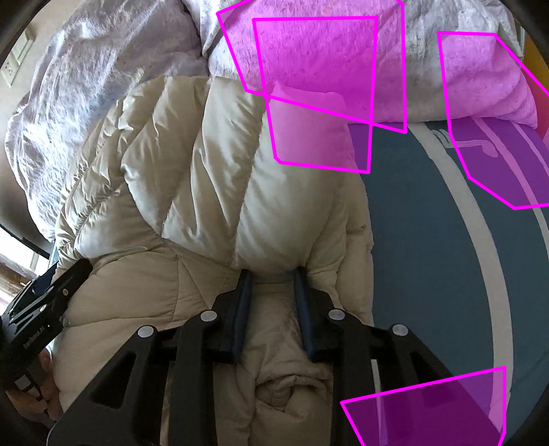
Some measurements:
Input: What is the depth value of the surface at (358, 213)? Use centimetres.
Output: 10.7 cm
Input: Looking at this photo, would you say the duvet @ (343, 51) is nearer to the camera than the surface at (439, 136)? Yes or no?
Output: Yes
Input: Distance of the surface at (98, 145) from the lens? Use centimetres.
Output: 10.3 cm
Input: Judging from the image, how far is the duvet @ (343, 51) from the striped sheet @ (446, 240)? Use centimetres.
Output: 18.9 cm
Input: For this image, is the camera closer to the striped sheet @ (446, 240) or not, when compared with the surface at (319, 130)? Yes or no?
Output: No
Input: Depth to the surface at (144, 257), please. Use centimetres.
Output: 10.9 cm
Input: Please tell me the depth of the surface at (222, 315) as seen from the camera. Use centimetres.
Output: 7.8 cm
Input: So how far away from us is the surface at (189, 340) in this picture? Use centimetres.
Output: 6.2 cm
